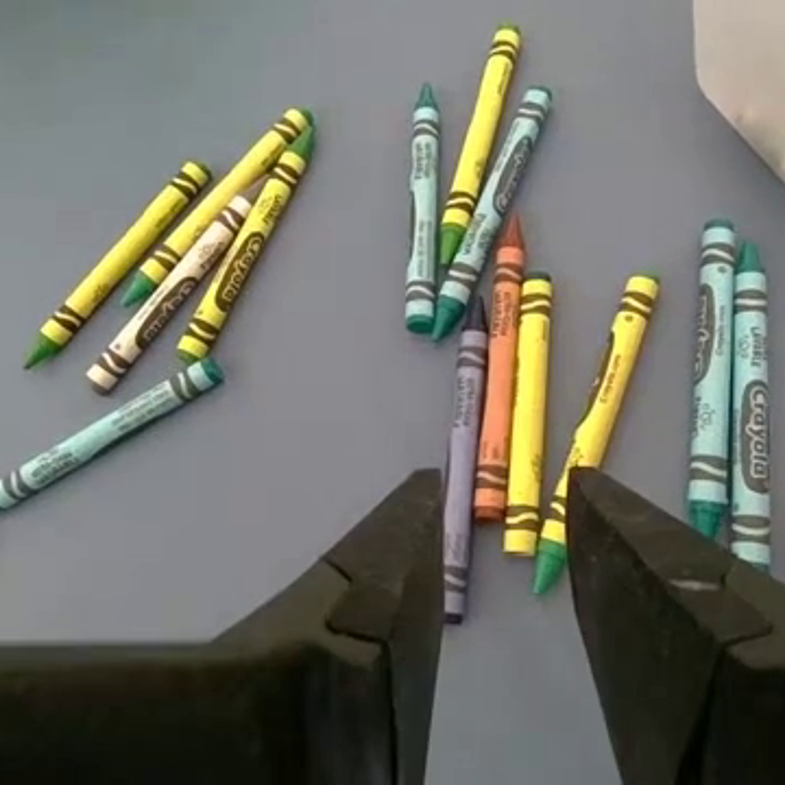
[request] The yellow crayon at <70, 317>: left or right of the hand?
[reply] Left.
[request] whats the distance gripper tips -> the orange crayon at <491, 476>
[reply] Roughly 7.7 cm.
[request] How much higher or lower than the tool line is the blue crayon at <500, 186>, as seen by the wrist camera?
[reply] Up 3.7 cm.
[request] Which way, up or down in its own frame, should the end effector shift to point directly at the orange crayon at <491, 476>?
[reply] Down.
